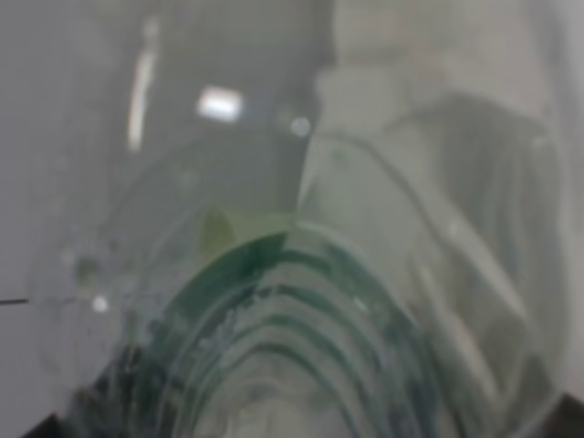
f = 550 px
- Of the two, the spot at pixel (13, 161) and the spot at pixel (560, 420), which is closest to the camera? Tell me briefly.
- That's the spot at pixel (560, 420).
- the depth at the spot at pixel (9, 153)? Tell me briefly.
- I'd estimate 37 cm.
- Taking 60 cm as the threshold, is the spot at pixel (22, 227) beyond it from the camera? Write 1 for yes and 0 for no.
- 0
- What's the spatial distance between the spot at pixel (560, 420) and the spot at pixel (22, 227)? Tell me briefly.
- My estimate is 38 cm.
